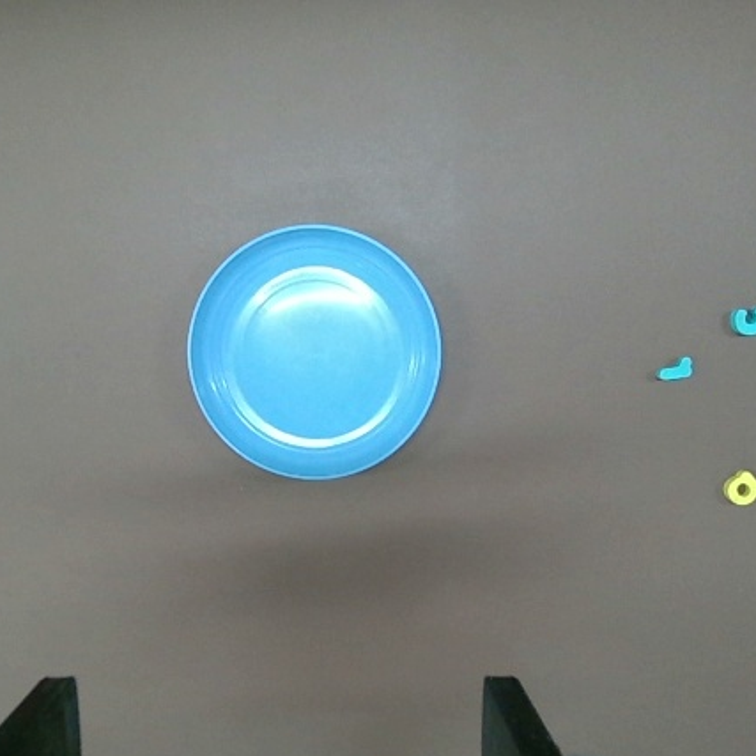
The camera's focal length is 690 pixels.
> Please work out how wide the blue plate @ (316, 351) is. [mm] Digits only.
199
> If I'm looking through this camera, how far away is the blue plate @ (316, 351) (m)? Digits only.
0.550
